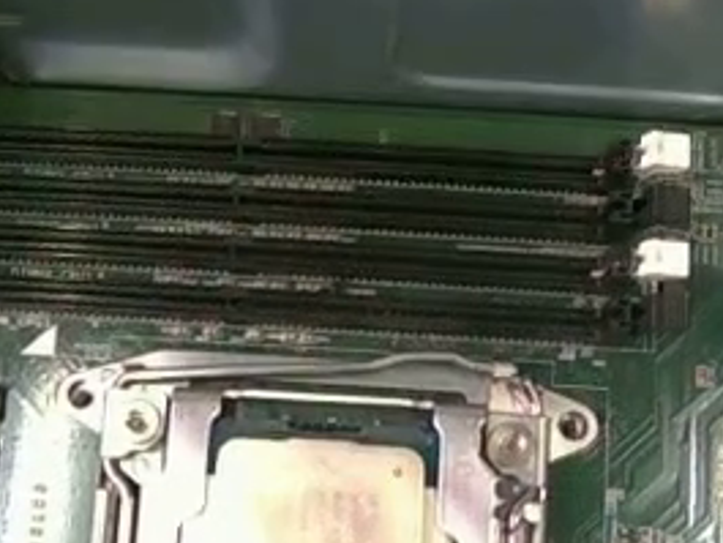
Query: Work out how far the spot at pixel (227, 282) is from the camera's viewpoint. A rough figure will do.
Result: 21 centimetres
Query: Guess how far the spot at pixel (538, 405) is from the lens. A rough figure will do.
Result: 20 centimetres
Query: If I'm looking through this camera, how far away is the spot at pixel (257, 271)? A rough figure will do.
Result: 21 centimetres
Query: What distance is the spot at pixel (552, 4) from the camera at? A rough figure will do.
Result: 19 centimetres
